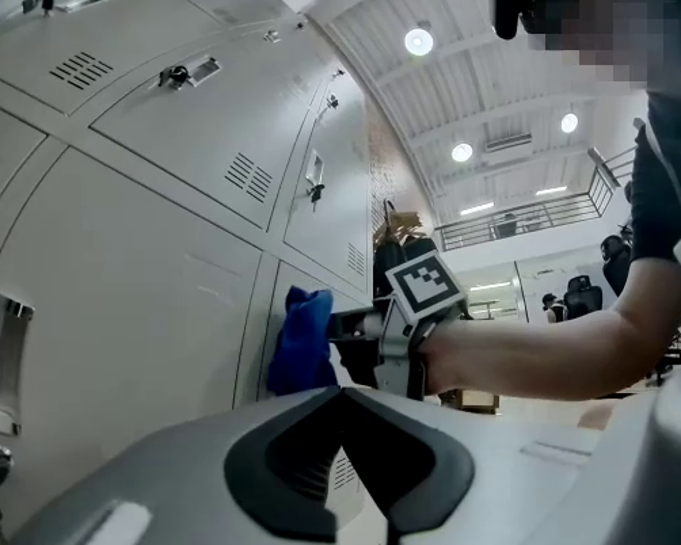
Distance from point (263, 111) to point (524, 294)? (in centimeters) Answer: 454 centimeters
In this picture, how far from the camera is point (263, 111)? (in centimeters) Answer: 34 centimeters
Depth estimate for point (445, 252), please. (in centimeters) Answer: 405 centimeters
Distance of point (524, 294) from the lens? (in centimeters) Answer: 305 centimeters
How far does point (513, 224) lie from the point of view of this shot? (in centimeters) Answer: 355 centimeters
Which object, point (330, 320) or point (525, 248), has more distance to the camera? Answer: Point (525, 248)
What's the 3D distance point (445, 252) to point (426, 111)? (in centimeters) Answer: 274 centimeters
